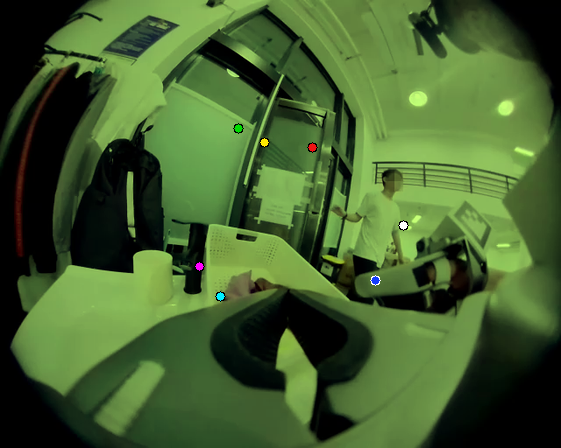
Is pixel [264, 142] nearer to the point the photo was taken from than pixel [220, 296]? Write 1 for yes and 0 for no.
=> 0
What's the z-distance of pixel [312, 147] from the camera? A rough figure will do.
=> 175cm
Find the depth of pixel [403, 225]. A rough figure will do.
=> 396cm
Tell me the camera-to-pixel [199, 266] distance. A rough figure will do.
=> 28cm
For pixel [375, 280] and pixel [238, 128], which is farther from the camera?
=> pixel [238, 128]
